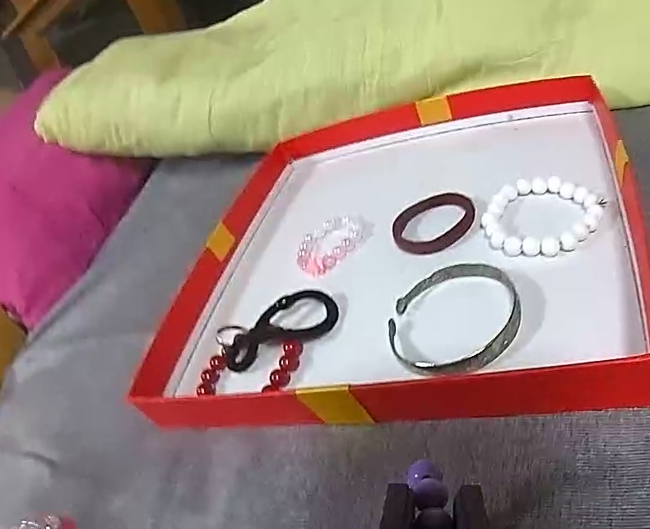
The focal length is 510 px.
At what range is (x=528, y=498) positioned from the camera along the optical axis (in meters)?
0.149

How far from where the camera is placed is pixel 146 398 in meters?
0.259

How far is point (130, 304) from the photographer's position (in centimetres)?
40.7

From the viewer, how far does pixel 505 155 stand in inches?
12.54

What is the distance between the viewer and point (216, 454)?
0.236 metres

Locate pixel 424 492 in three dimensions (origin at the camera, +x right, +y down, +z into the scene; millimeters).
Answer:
(23, 55, 112)

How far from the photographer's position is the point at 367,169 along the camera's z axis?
0.384m

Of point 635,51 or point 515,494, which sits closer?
point 515,494

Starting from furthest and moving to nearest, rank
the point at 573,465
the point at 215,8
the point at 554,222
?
1. the point at 215,8
2. the point at 554,222
3. the point at 573,465

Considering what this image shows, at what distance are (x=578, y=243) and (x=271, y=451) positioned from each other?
0.179 m

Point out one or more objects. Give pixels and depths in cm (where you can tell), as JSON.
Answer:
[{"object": "purple bracelet", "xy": [428, 487]}, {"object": "red tray", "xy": [485, 400], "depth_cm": 17.4}]

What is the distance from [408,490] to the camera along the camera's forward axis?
0.112 metres

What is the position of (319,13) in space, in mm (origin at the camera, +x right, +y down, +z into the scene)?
(-20, -301, 555)

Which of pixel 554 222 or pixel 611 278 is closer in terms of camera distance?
pixel 611 278

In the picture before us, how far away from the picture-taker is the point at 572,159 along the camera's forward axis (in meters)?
0.286

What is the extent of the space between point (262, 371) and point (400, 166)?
0.185 metres

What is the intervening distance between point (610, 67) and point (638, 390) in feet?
0.954

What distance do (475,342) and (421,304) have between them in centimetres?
3.9
